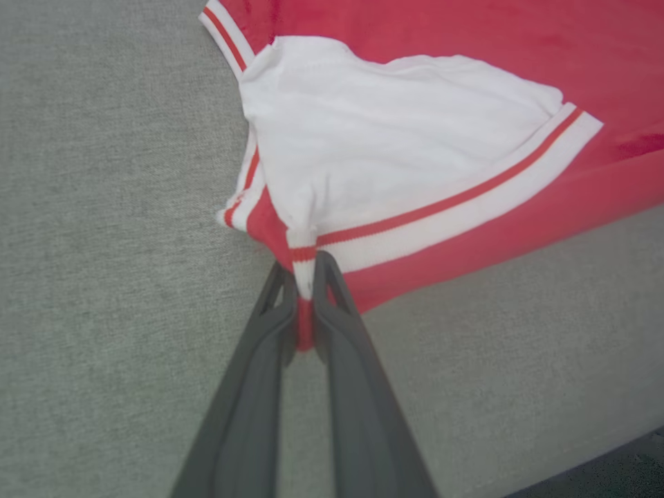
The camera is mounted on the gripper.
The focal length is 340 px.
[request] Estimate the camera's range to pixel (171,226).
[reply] Depth: 0.148 metres.
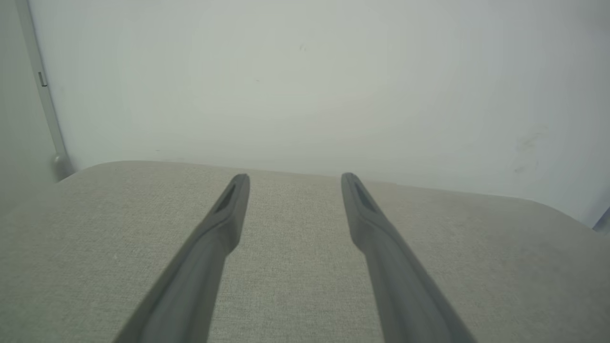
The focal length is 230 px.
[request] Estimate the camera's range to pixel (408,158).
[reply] Depth: 0.700 metres.
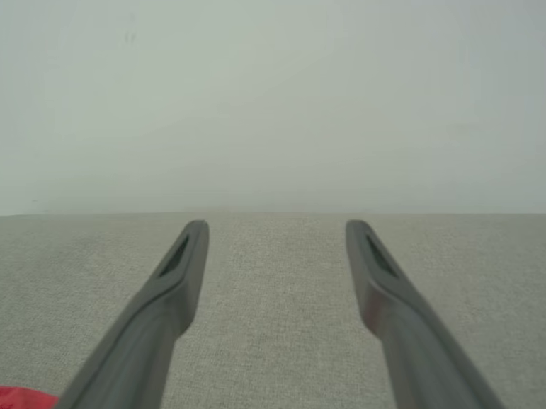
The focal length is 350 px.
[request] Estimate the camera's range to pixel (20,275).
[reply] Depth: 0.396 metres.
